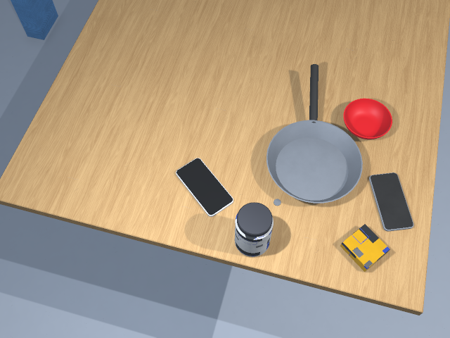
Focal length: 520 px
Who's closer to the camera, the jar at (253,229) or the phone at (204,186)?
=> The jar.
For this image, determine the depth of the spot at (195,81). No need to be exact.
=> 1.5 m.
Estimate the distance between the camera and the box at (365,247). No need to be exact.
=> 1.2 m.
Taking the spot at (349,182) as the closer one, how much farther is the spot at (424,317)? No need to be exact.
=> 0.8 m.
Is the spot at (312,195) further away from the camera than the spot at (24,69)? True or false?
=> False.
